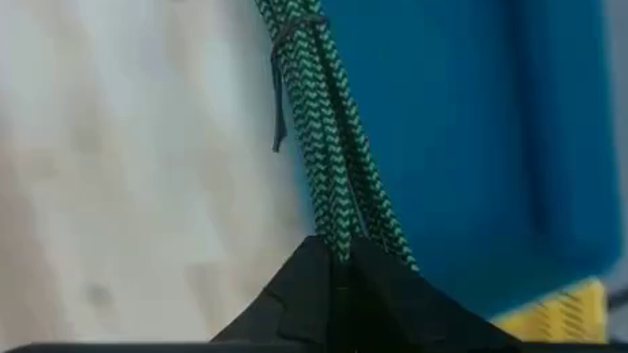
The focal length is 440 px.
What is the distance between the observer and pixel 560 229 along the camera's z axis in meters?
0.312

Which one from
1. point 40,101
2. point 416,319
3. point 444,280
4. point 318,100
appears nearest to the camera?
point 416,319

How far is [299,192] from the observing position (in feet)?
0.906

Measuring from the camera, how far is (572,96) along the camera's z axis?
280 mm

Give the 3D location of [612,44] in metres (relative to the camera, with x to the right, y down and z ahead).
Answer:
(0.950, -0.421, 1.434)

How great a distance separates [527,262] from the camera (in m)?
0.302

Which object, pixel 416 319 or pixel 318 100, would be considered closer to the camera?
pixel 416 319

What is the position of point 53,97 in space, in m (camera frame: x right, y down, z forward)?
(-0.137, -0.042, 0.225)

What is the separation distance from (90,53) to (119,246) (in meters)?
0.106

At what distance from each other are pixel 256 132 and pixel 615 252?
23.3cm

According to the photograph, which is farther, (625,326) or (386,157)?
(625,326)

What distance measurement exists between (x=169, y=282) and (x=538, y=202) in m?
0.262

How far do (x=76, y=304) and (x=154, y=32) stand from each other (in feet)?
0.516

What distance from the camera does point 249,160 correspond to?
26.4 cm

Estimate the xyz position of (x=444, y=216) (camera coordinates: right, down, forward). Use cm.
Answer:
(9.2, 2.8, 31.4)

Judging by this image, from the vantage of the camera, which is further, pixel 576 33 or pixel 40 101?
pixel 576 33

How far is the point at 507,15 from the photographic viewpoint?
0.306 metres

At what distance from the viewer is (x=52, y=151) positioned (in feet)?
0.748

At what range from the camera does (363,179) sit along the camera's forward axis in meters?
0.108

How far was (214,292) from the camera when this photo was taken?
26.5 cm

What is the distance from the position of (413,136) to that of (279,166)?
0.308ft

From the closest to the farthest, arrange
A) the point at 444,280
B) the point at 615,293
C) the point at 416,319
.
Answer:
the point at 416,319, the point at 444,280, the point at 615,293

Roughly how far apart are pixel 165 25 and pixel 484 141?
0.223m
